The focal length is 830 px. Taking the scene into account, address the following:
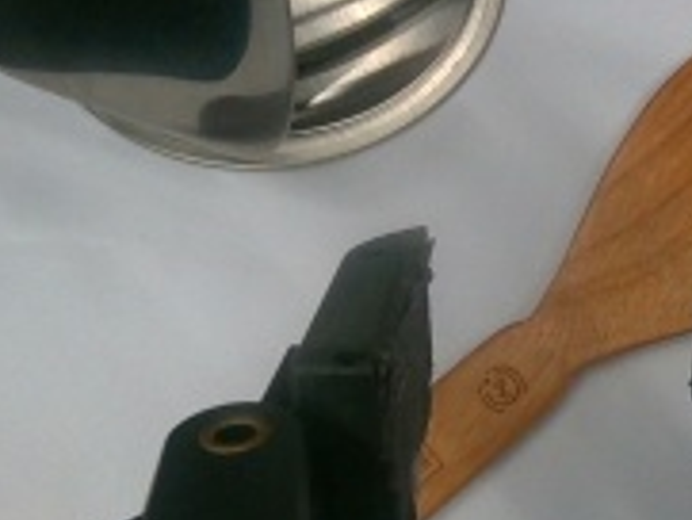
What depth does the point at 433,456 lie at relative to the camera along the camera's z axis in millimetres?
207

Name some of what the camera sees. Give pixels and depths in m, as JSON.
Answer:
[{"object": "wooden spatula", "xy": [670, 261], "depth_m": 0.221}]

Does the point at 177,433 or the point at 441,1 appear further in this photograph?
the point at 441,1

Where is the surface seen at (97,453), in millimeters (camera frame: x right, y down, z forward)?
(-62, 49, 225)

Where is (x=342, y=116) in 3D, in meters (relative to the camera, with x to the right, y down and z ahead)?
(0.000, -0.042, 0.250)

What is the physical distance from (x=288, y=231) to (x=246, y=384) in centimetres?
4.5

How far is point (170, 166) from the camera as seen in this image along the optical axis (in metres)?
0.253

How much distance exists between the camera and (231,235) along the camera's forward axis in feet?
0.797

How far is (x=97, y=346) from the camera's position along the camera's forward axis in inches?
9.28

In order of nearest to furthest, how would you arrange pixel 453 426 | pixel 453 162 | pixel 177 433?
1. pixel 177 433
2. pixel 453 426
3. pixel 453 162

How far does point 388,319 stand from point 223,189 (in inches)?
6.65

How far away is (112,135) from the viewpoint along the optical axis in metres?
0.258

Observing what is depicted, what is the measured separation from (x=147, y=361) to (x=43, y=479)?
38 millimetres

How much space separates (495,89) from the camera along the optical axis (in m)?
0.251

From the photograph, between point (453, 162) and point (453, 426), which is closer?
point (453, 426)

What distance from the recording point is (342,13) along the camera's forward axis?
0.858 feet

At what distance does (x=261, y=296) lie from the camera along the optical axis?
0.773ft

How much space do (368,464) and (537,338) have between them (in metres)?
0.146
